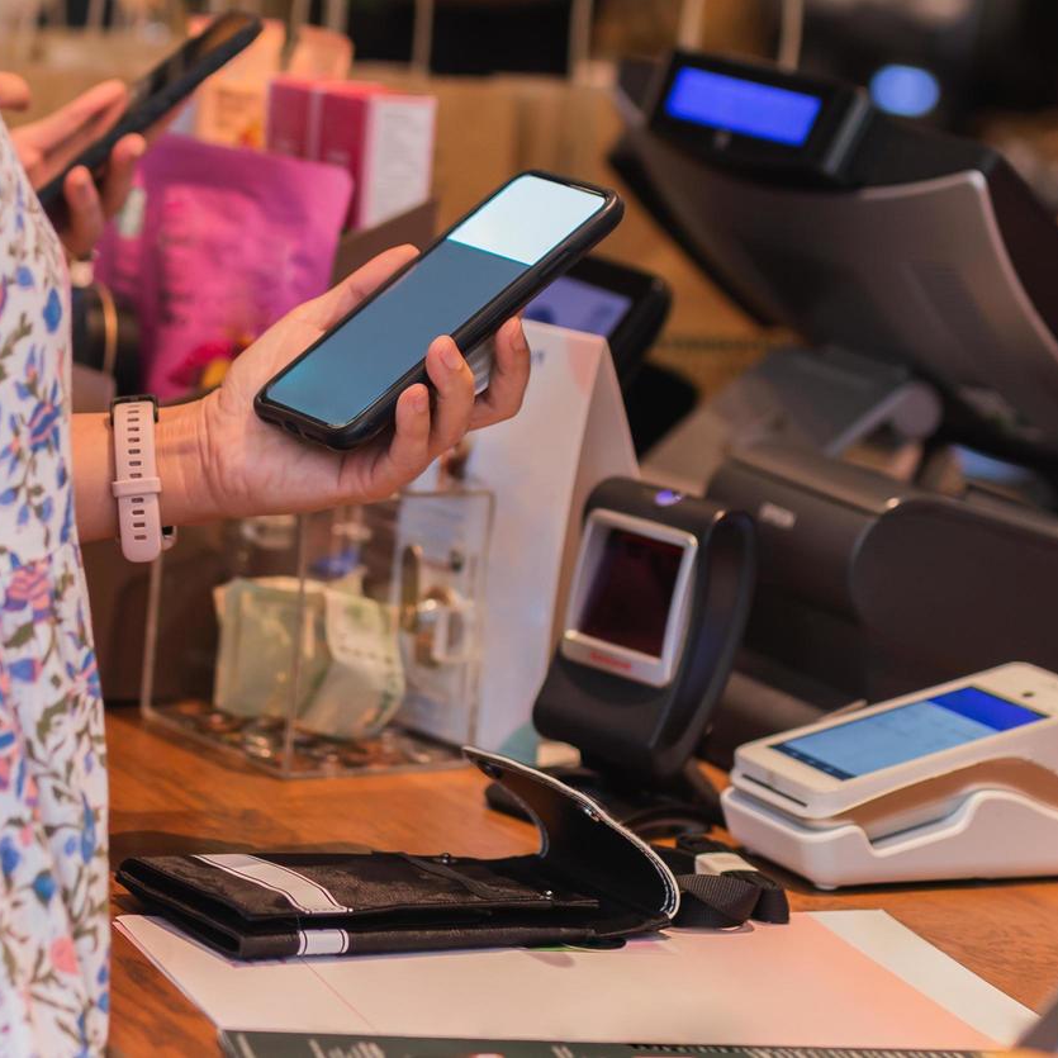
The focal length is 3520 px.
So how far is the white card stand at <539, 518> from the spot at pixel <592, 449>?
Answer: About 0.04 meters apart.
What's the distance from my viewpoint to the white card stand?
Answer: 1.40 meters.
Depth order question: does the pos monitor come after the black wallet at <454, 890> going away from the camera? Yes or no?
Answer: Yes.
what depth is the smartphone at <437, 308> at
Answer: I'd say 1.23 meters.
